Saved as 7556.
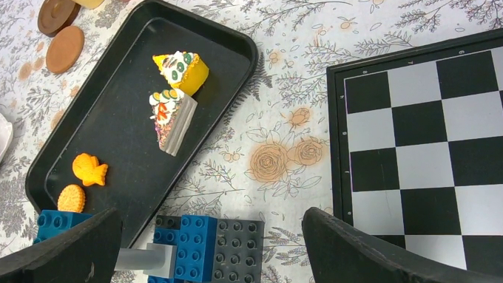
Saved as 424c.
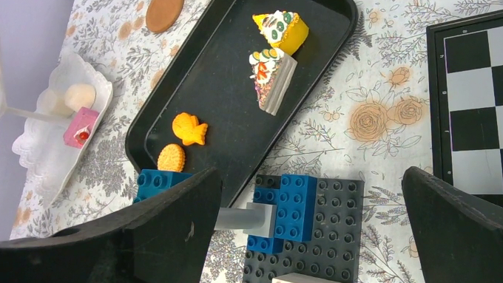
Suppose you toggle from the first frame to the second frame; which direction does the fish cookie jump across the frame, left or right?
right
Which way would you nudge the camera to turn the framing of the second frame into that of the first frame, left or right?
right
